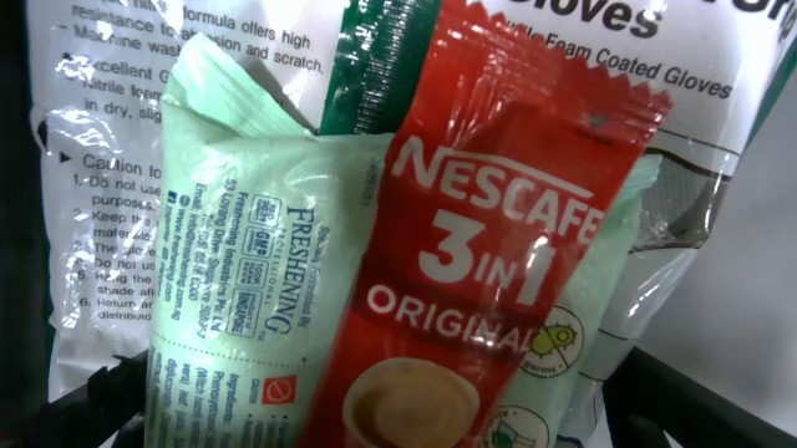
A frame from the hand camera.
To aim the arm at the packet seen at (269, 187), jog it 18 mm to the left and 51 mm up.
